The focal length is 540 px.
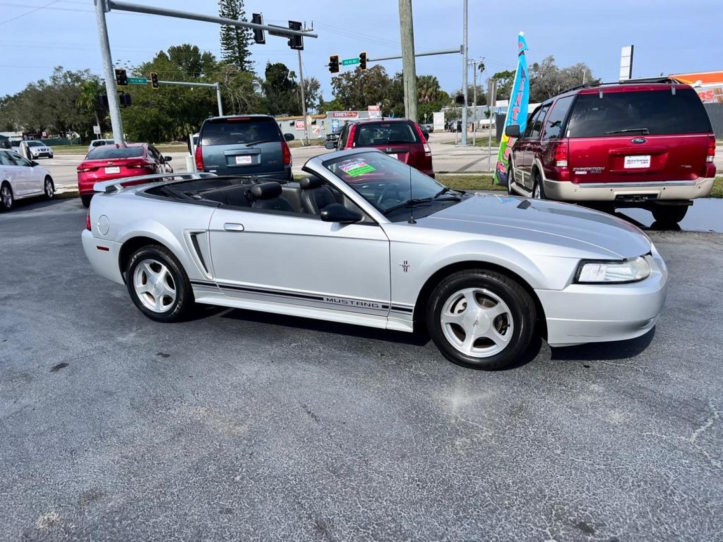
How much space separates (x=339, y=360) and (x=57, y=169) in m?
33.0

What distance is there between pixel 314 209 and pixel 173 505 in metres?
2.42

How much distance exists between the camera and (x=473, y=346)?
3.53 meters

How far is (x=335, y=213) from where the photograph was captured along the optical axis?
3615mm

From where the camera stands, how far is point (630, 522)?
2188 millimetres

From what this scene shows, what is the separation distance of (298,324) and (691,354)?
9.43 ft

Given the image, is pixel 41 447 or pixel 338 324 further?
pixel 338 324

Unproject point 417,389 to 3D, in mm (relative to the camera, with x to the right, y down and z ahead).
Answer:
(344, 727, 3340)

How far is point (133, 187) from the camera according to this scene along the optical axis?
508 centimetres

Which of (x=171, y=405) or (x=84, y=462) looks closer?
(x=84, y=462)

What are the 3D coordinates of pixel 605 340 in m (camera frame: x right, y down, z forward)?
(1.48, 0.42, 3.29)

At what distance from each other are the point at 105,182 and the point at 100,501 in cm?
346

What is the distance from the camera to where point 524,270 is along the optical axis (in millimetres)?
3238

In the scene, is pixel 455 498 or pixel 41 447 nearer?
pixel 455 498

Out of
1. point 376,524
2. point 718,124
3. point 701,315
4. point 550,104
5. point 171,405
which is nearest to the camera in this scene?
point 376,524

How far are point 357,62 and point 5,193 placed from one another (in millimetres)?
20232

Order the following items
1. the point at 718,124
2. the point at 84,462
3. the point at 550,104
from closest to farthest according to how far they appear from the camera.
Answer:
the point at 84,462 < the point at 550,104 < the point at 718,124

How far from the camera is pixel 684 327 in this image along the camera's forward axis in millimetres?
4141

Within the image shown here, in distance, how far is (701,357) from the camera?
11.9 ft

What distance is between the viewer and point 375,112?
132 feet

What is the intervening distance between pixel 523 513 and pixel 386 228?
1920 millimetres

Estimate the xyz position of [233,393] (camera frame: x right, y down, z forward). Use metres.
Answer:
(-0.80, 0.77, 3.41)

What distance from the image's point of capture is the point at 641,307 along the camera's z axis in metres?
3.19
